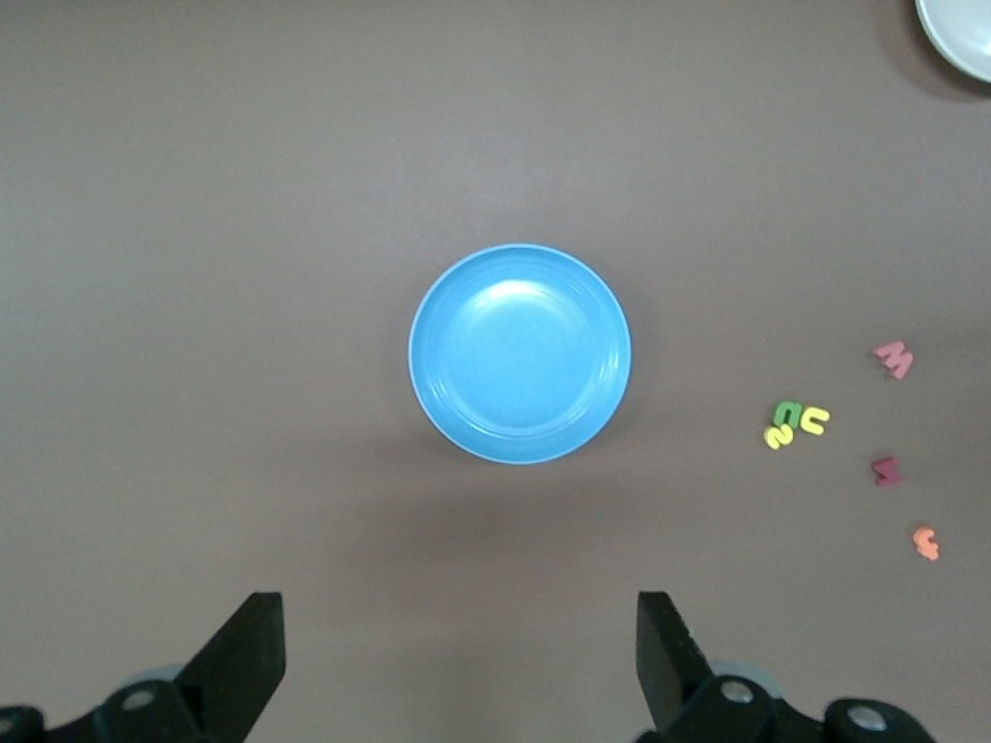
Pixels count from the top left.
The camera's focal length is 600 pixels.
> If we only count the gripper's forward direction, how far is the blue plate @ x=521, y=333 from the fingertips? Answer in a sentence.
The gripper's remaining advance to be level with the blue plate @ x=521, y=333 is 0.396 meters.
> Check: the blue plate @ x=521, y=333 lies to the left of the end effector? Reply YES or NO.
NO
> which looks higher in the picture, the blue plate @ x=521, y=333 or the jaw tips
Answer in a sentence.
The blue plate @ x=521, y=333 is higher in the picture.
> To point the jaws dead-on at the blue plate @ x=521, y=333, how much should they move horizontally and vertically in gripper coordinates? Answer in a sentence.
Aligning the claw with the blue plate @ x=521, y=333 in gripper coordinates takes 0.029 meters to the right and 0.069 meters up.
